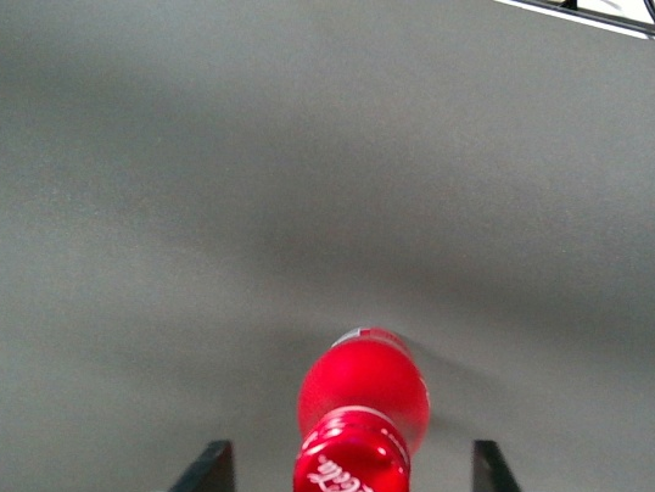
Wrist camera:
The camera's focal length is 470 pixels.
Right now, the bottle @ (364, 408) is 4 centimetres from the gripper tips.
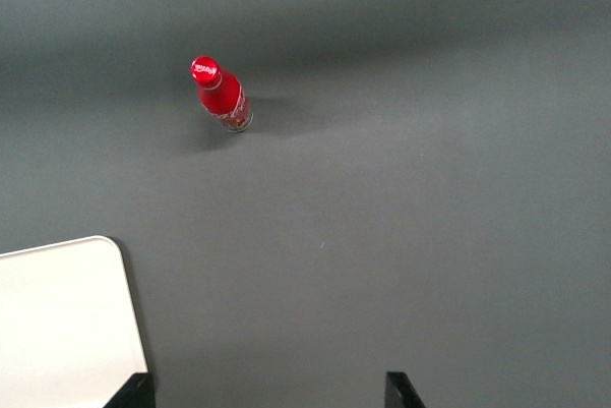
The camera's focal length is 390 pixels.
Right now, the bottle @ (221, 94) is 36 centimetres from the gripper tips.
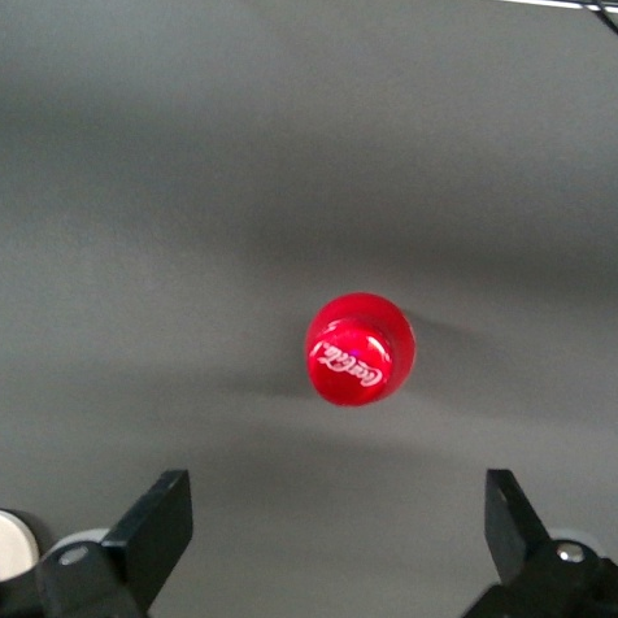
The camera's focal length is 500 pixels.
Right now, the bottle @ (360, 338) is 4 centimetres from the gripper tips.
